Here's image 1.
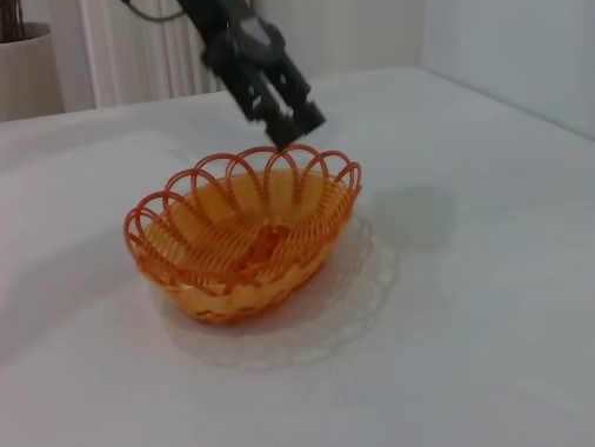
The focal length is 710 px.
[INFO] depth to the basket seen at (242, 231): 440 millimetres
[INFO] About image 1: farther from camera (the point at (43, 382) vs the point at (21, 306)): the point at (21, 306)
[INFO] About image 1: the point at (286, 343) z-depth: 362 millimetres
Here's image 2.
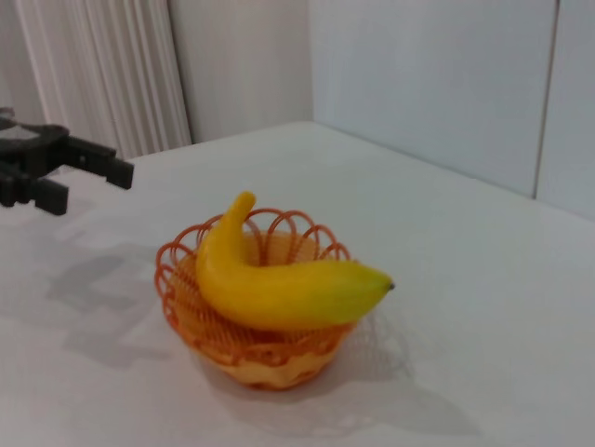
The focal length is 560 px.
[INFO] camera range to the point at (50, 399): 325 millimetres
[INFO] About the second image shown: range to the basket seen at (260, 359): 283 millimetres
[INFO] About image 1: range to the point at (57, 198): 536 millimetres
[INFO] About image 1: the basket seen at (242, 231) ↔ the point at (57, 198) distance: 177 millimetres
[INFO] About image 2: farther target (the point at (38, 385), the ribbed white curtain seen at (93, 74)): the ribbed white curtain seen at (93, 74)
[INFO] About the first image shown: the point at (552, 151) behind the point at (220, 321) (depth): 214 millimetres
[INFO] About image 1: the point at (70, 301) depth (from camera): 405 millimetres
